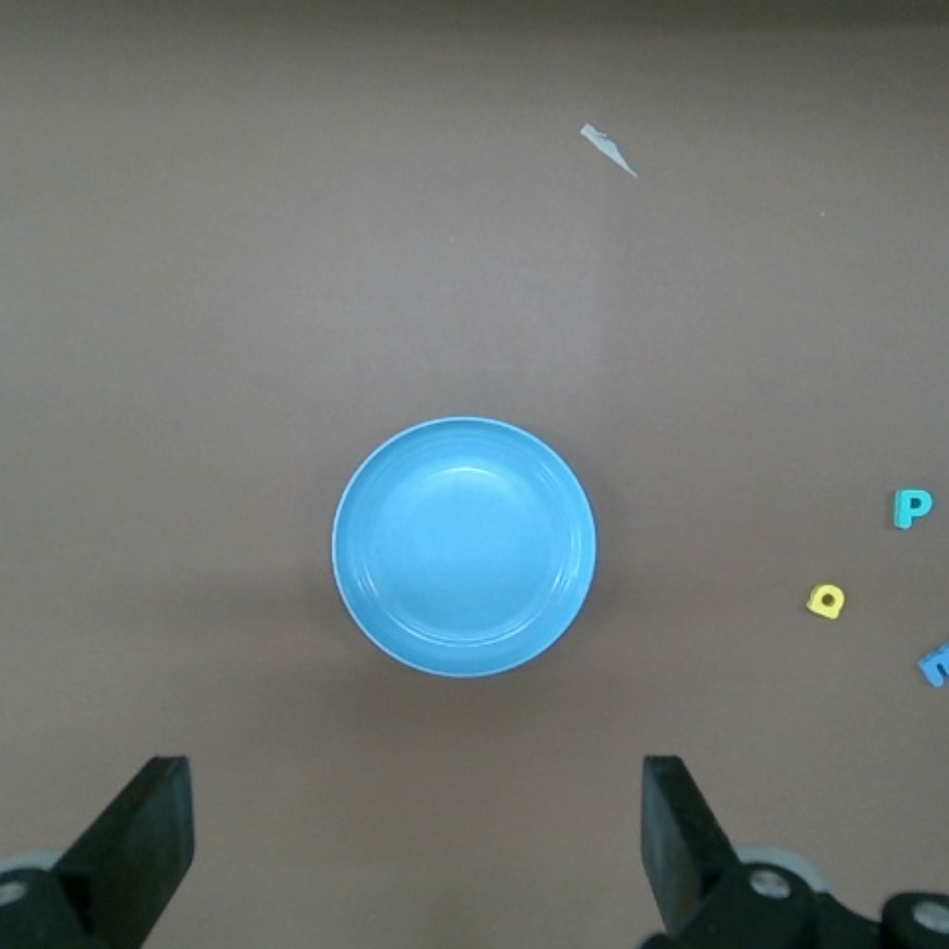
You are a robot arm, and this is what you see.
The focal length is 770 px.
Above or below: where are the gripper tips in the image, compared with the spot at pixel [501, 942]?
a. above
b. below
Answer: a
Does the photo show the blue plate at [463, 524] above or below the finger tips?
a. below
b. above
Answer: b
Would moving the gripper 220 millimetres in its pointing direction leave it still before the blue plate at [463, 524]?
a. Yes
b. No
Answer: a
